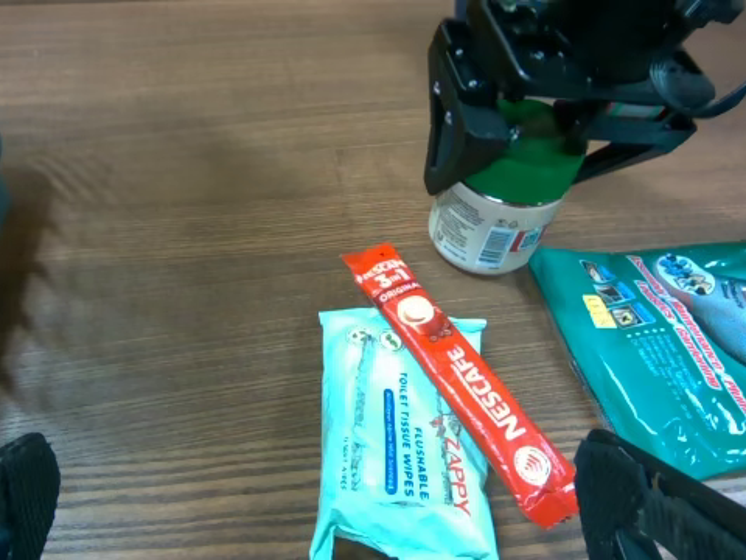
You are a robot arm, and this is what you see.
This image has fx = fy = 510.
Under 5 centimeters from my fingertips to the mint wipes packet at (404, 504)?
No
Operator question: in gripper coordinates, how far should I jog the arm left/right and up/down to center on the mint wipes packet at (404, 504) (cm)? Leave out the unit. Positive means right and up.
3.3, -8.6
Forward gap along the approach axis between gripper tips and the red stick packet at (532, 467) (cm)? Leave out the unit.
7.6
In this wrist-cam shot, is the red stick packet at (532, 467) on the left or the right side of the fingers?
right
